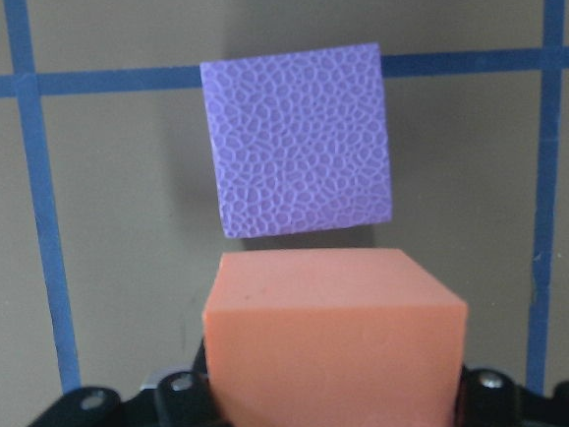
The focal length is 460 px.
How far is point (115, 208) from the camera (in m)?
0.218
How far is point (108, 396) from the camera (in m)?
0.101
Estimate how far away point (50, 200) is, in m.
0.216
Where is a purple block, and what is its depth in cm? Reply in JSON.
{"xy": [297, 141], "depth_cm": 15.3}
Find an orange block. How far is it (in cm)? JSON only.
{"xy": [332, 333], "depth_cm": 11.2}
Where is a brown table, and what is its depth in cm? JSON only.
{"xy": [121, 234], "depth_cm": 22.1}
